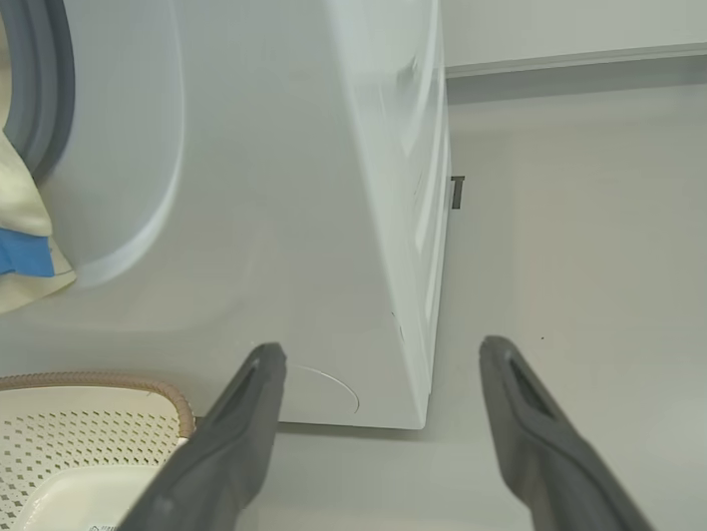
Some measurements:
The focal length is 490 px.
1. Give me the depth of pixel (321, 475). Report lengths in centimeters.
46.7 centimeters
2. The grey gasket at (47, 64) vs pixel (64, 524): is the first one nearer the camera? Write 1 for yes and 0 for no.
1
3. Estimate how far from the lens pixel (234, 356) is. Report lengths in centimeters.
40.5 centimeters
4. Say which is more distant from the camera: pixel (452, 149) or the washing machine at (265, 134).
pixel (452, 149)
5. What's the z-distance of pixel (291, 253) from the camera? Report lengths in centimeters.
30.4 centimeters
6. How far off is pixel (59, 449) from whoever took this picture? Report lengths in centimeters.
51.3 centimeters
